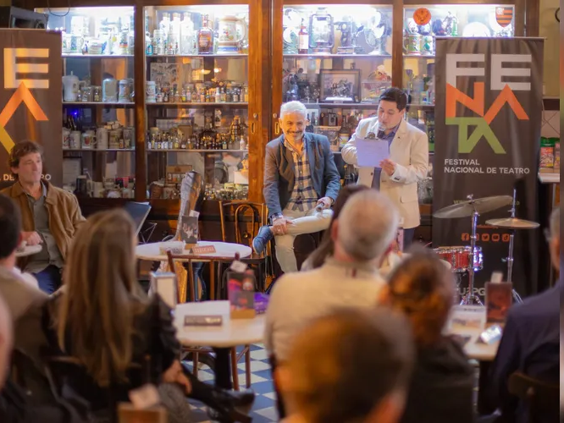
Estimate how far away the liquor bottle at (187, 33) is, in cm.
552.0
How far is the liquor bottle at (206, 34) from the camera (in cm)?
548.8
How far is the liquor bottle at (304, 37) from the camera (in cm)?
538.3
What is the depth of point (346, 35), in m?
5.410
